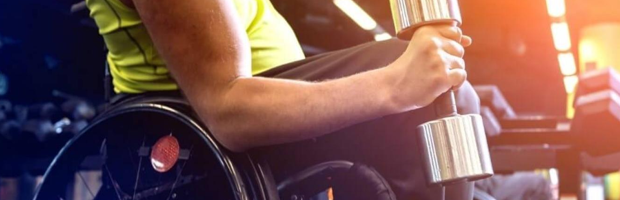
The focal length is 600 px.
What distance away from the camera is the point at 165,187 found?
3.33 ft

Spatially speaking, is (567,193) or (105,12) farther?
(567,193)

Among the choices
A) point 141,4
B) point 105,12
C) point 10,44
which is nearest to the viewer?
point 141,4

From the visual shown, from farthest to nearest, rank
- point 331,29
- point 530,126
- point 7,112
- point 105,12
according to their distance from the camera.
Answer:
point 331,29, point 7,112, point 530,126, point 105,12

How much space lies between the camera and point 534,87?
8.68 metres

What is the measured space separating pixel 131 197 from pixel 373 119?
49 cm

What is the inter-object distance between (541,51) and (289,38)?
7838mm

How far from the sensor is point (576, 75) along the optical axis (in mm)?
7100

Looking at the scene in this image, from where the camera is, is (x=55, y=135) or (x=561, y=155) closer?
(x=561, y=155)

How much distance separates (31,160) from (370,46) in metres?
2.12

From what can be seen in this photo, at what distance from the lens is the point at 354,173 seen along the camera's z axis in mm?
856

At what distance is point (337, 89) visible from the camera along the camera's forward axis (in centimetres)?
76

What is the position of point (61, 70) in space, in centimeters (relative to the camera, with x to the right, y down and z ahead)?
(-161, -19, 385)

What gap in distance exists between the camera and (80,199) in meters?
5.45

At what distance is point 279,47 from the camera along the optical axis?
1.18 m

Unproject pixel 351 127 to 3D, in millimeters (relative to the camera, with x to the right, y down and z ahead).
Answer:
(62, 41, 886)

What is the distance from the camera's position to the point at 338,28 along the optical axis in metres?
5.48

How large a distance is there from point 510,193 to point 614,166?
2115mm

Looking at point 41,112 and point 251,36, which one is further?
point 41,112

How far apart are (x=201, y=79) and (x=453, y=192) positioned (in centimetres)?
39

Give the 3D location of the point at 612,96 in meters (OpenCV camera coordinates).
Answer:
(0.92, -0.01, 1.81)

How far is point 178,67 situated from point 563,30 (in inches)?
212

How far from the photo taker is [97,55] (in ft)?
12.2
